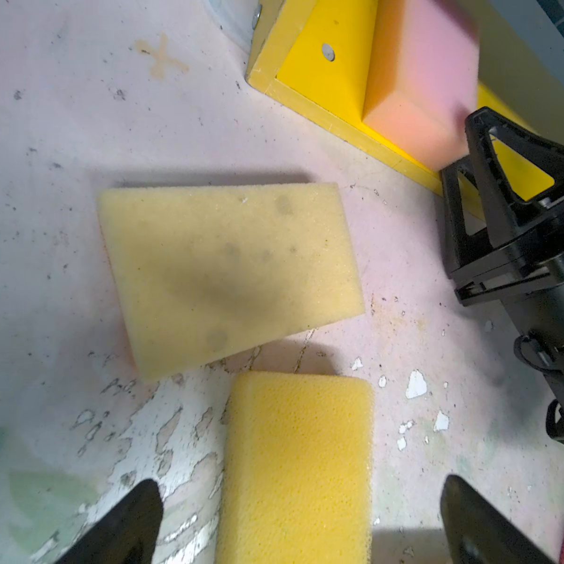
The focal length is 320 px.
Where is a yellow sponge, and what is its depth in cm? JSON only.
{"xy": [298, 451], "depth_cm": 14.1}
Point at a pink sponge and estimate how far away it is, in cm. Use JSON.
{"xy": [424, 63], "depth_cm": 18.7}
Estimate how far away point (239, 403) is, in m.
0.138
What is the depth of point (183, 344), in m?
0.127
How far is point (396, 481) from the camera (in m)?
0.202
